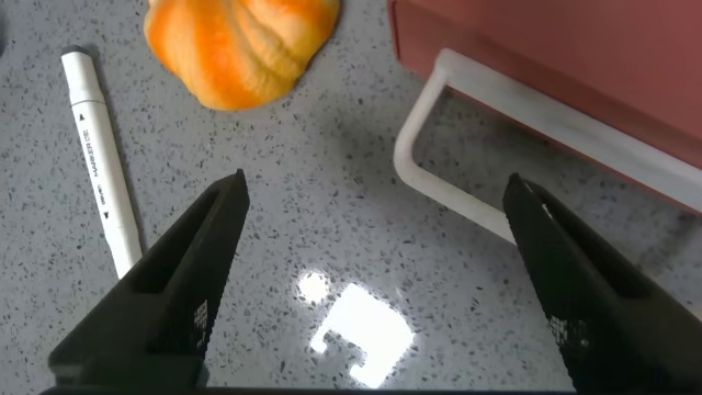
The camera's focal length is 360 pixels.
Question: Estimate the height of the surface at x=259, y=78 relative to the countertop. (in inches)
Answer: 1.3 inches.

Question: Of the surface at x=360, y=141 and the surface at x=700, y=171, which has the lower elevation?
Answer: The surface at x=360, y=141.

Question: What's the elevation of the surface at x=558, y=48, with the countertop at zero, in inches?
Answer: 3.1 inches.

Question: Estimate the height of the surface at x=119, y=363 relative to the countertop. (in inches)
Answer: 5.8 inches.

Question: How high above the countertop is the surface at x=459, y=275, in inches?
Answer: 0.0 inches.

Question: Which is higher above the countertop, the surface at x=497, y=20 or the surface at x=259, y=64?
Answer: The surface at x=497, y=20.

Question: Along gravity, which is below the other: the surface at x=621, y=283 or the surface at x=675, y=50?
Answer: The surface at x=675, y=50.

